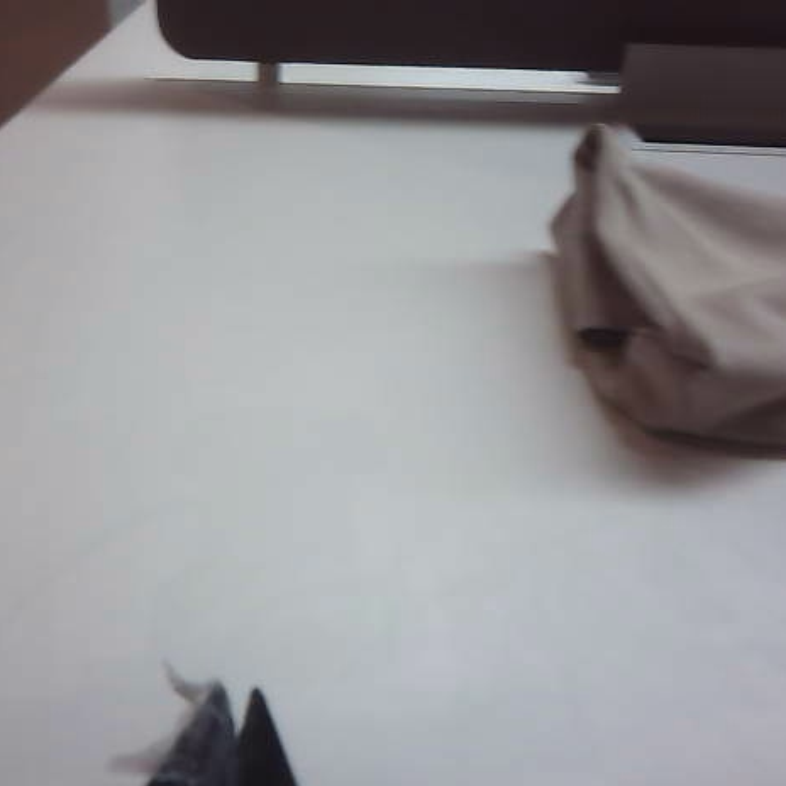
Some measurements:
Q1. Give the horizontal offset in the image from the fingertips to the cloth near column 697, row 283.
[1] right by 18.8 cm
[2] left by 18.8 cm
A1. 1

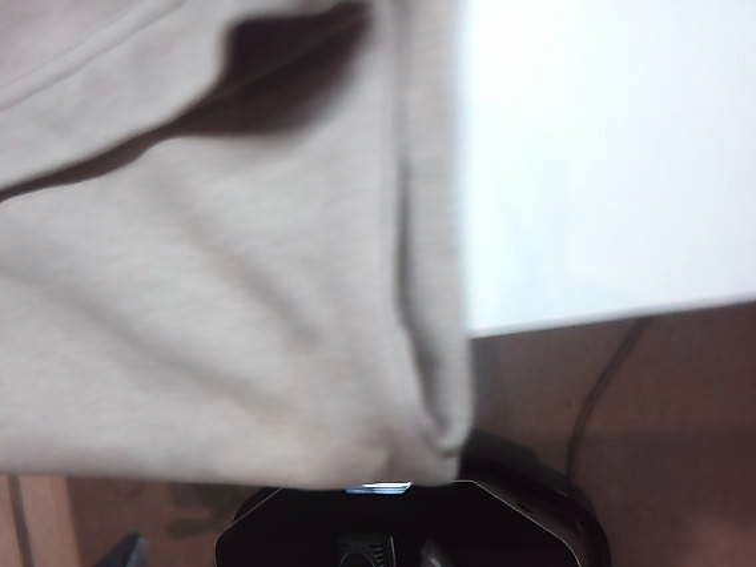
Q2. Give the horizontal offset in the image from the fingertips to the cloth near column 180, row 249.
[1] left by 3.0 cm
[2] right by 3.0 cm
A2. 1

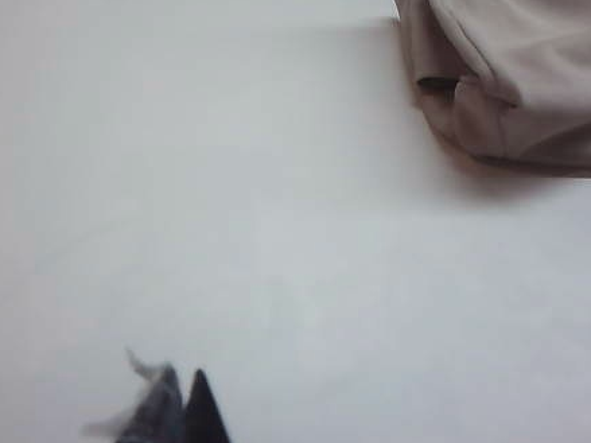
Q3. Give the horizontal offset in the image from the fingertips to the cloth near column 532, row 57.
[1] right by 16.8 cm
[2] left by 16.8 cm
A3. 1

